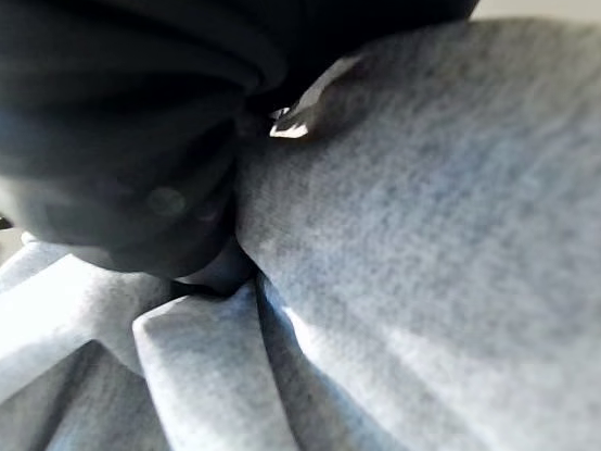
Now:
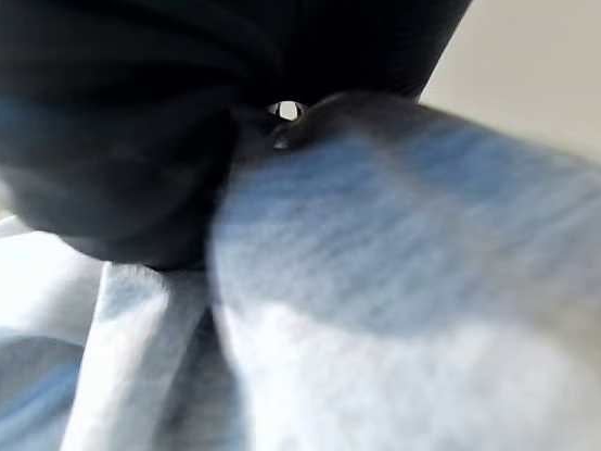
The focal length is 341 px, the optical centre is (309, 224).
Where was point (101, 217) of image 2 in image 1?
on the gripper
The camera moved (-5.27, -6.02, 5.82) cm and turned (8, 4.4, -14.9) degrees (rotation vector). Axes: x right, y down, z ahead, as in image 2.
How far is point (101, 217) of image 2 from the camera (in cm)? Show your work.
Match in image 1: it moves with the camera, so can't triangulate
Estimated depth ≈ 6.2 cm
